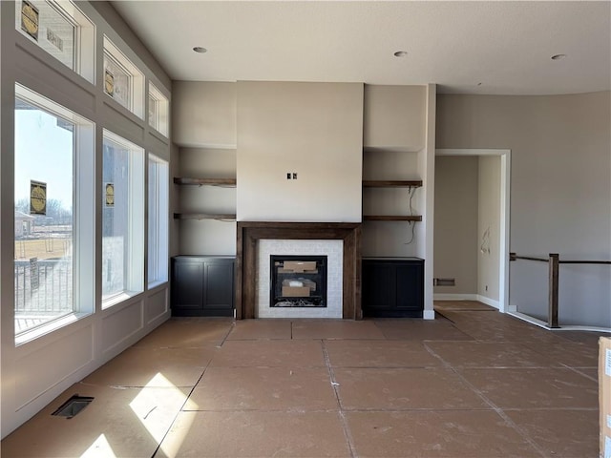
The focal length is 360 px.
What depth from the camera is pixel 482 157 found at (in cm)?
716

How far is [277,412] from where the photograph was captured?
106 inches

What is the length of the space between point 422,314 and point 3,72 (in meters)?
5.56

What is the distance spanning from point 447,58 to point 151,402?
199 inches

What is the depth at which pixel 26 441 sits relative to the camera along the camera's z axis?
2.30 meters

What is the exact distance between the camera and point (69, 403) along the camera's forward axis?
2.80 metres

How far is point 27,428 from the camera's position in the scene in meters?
2.43

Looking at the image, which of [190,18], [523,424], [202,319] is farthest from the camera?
[202,319]

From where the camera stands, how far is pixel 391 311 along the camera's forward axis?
571 centimetres

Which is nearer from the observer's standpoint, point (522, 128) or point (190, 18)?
point (190, 18)

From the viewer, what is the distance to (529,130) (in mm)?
6047

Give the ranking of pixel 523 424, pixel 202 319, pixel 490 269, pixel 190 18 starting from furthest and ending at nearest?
pixel 490 269
pixel 202 319
pixel 190 18
pixel 523 424

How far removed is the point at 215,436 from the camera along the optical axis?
238cm

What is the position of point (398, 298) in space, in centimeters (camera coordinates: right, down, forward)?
(146, 109, 570)

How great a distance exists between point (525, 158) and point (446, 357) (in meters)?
3.98

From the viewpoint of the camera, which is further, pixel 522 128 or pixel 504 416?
pixel 522 128

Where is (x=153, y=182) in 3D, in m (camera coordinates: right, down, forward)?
(-2.19, -0.67, 5.21)

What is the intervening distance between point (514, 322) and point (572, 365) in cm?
174

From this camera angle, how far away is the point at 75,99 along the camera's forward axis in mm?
3064

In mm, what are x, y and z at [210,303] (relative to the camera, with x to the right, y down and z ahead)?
(-1472, 1162, 5617)

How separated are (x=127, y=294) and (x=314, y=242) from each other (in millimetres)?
2673

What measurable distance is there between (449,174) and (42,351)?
693cm

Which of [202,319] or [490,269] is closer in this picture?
[202,319]
